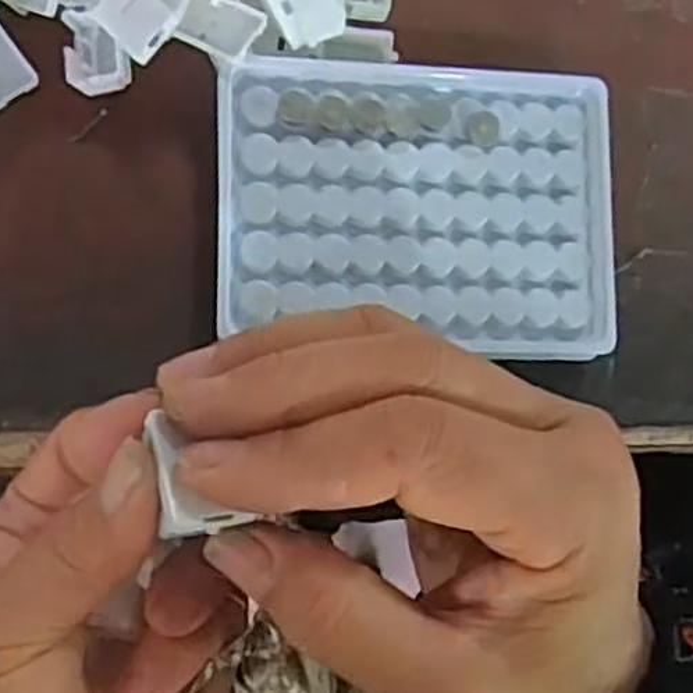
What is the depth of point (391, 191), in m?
0.301
